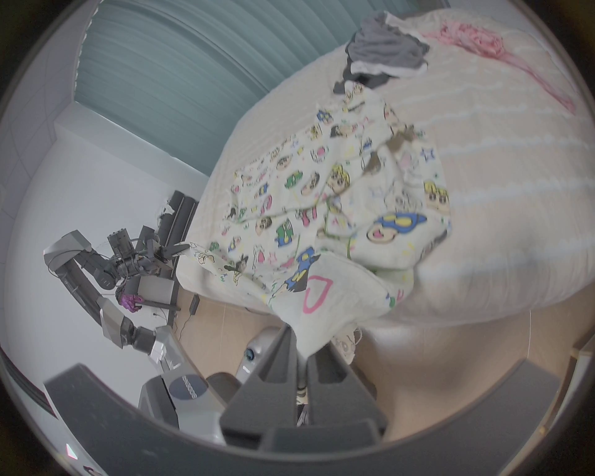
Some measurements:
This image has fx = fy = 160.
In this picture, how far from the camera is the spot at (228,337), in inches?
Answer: 37.0 inches
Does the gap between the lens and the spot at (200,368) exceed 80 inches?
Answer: no
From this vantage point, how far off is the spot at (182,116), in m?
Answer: 1.301 metres
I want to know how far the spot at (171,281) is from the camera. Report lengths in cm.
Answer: 183.5 centimetres
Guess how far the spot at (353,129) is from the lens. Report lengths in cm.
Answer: 27.4 centimetres
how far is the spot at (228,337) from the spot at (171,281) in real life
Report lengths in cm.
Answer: 155.2 centimetres
